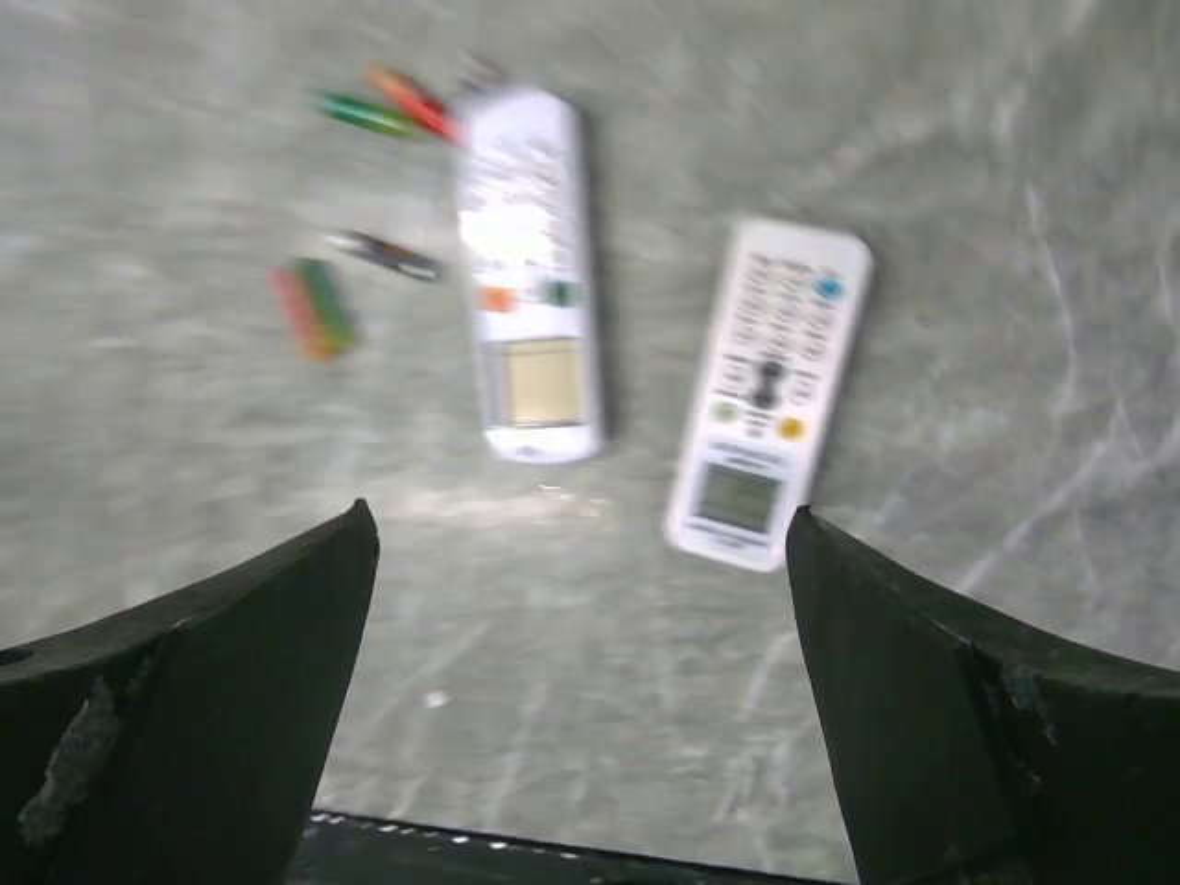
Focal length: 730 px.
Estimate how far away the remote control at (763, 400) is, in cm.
27.5
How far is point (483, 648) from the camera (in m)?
0.35
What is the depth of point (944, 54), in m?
0.26
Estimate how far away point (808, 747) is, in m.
0.32
